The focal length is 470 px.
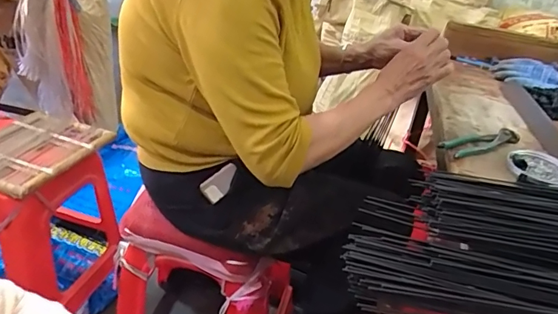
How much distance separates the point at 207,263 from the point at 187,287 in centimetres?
46.9

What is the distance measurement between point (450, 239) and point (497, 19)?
1771 millimetres

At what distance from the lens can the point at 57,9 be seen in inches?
62.75

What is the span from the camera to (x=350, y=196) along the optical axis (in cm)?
82.9

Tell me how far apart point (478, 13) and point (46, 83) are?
5.638 feet

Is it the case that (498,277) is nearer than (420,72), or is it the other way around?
(498,277)

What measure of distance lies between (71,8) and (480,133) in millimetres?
1405

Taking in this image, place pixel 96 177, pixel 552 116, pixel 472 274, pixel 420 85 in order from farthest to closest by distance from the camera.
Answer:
pixel 96 177 → pixel 552 116 → pixel 420 85 → pixel 472 274

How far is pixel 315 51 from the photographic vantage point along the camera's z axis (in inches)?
33.28

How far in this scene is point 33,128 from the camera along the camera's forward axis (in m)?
1.119

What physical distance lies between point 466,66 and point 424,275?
2.452ft

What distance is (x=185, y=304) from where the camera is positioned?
1.332 meters

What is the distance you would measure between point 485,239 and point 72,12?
1558mm

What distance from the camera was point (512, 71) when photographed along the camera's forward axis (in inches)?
39.96

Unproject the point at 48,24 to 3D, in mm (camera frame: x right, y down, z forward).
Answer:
(-775, -446, 1590)

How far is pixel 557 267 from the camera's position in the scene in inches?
18.22

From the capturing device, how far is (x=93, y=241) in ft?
4.780

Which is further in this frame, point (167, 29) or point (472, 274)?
point (167, 29)

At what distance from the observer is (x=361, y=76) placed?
2.123 meters

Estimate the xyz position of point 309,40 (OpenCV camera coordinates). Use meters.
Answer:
(0.053, -0.207, 0.837)

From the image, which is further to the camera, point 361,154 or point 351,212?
point 361,154

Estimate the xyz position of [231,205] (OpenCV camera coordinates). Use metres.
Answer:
(-0.081, 0.082, 0.805)

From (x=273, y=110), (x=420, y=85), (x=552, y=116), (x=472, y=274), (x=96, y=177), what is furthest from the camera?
(x=96, y=177)
